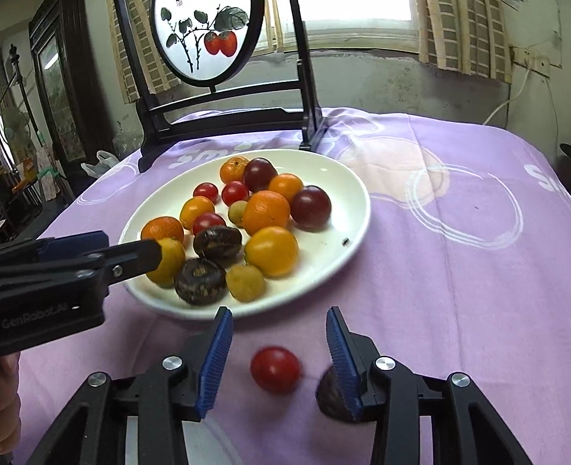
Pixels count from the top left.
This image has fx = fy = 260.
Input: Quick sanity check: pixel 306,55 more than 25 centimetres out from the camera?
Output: yes
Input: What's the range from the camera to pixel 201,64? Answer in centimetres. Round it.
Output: It's 38 centimetres away.
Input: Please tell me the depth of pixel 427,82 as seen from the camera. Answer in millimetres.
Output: 744 millimetres.
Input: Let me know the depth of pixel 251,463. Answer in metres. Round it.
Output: Roughly 0.11 metres from the viewpoint.
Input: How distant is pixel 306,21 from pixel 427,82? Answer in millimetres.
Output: Somewhere around 506 millimetres.
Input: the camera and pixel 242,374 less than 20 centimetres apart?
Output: yes
